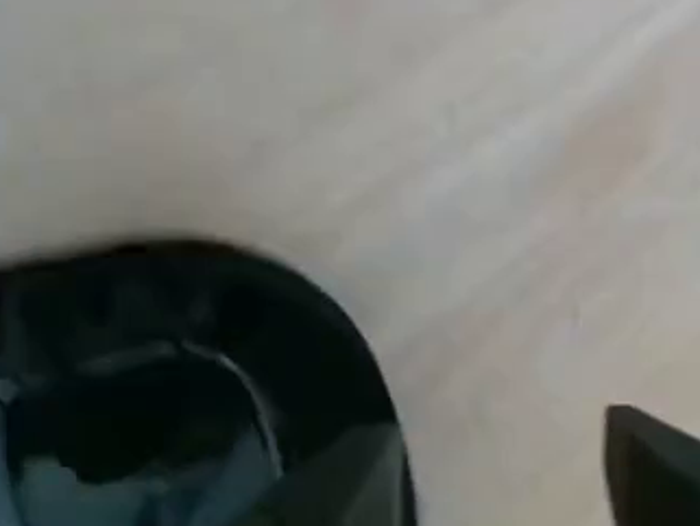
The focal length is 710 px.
distance camera the wavy plate at pixel (x=57, y=433)
Answer in inches. -> 4.7 inches
What's the distance to the spot at pixel (x=192, y=5) from the camera position? Answer in inches. -> 5.0 inches
What depth would a depth sensor at the camera report for the spot at pixel (x=155, y=214)? Answer in inches. -> 5.0 inches
I'd like to know the distance between the wavy plate at pixel (x=57, y=433) and the spot at pixel (x=153, y=332). Answer in inches. -> 0.9 inches
At what distance from the camera does the spot at pixel (x=517, y=186) appear? Answer in inches. -> 5.8 inches
In this picture, how far from the camera is the spot at pixel (x=341, y=417)? Answer in inches. -> 5.2 inches
Report the depth value at the spot at pixel (x=153, y=332). Answer in inches. -> 4.8 inches
